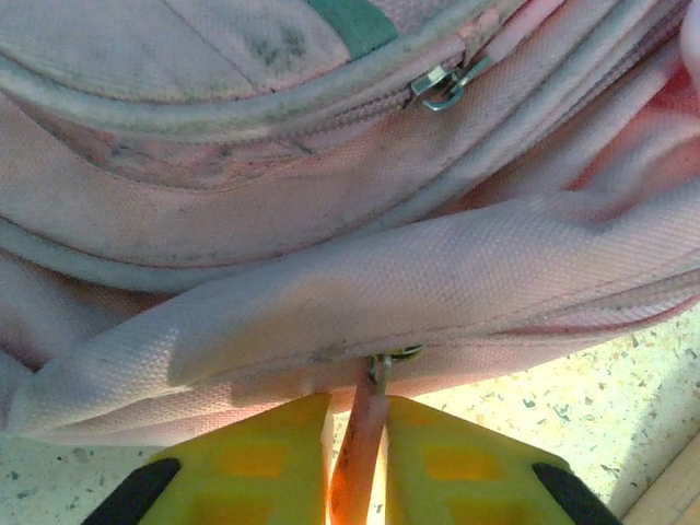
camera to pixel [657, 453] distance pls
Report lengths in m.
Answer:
Roughly 0.141 meters.
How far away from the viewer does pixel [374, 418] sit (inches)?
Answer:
3.5 inches.
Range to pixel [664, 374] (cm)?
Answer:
The depth is 14.6 centimeters.
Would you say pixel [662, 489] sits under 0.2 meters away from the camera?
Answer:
yes
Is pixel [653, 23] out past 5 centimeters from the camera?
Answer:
yes
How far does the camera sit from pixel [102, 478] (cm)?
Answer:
12.0 centimeters or so.
